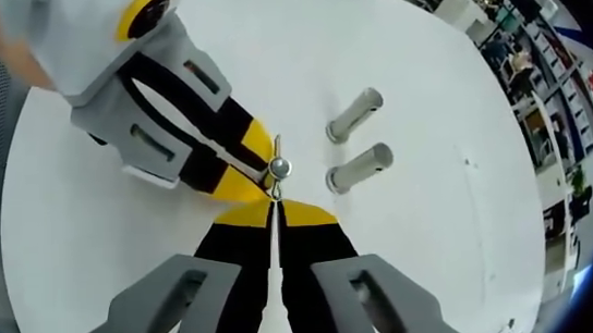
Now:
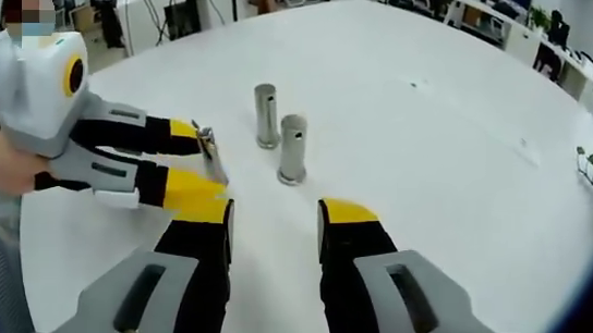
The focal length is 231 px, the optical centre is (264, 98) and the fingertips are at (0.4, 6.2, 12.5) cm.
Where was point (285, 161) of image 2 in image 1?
[344, 172]
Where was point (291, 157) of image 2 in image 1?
[354, 175]
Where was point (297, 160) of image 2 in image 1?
[355, 179]
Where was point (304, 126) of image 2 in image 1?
[389, 164]
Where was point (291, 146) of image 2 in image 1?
[364, 170]
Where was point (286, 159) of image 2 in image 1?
[347, 172]
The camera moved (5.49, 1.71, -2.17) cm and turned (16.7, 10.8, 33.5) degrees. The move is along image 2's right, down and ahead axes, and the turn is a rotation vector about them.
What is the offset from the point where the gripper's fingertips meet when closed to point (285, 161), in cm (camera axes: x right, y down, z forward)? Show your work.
Same point in image 1: (344, 172)
Lens distortion: too large to triangulate
Depth by eye ≈ 18.5 cm
Right of the camera ≈ 1.7 cm
Down from the camera ≈ 5.2 cm
From the fingertips = (right, down, depth) - fingertips = (1.7, 5.2, 18.5) - (0.4, 6.2, 12.5) = (1.3, -1.0, 6.0) cm
Between the fingers? no
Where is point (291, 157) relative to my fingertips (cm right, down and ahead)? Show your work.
Same point in image 1: (354, 175)
Lens distortion: too large to triangulate
Depth by eye ≈ 17.7 cm
Right of the camera ≈ 2.2 cm
Down from the camera ≈ 4.7 cm
From the fingertips = (right, down, depth) - fingertips = (2.2, 4.7, 17.7) - (0.4, 6.2, 12.5) = (1.8, -1.5, 5.2) cm
Between the fingers? no
